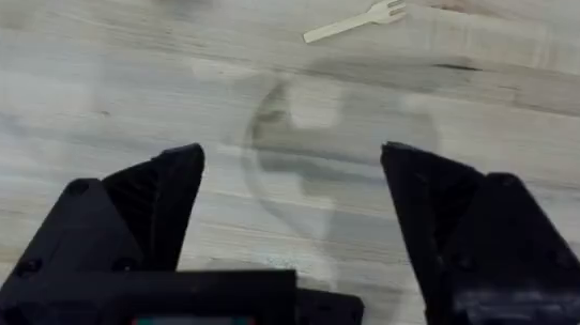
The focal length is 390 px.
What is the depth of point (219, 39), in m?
0.421
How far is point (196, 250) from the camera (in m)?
0.448
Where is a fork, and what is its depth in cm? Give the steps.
Location: (355, 19)
Opposite edges: (303, 39), (406, 5)
Apparent span = sqrt((406 - 303)^2 + (39 - 5)^2) = 108 px
True span: about 11.4 cm
Distance = focal length * true span / apparent span = 390 * 11.4 / 108 = 41.2 cm
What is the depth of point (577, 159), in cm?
43.0
